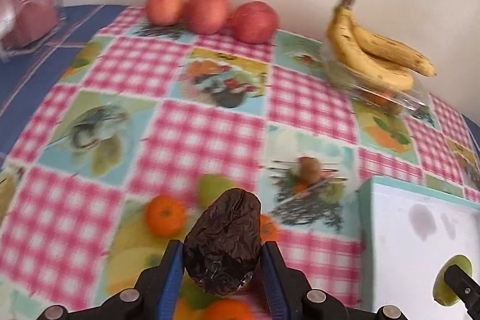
The orange near 166,215 is where the dark wrinkled fruit near 222,240 needs to go. Does it have to move closer to the camera or farther from the camera?
Answer:
Farther
Can you tell me if the orange near 166,215 is too wide for a gripper that opens to 19 mm?
Answer:
Yes
Picture the camera frozen in place: which way must the orange near 166,215 move to reach the horizontal centre of the image?
Answer:
Right
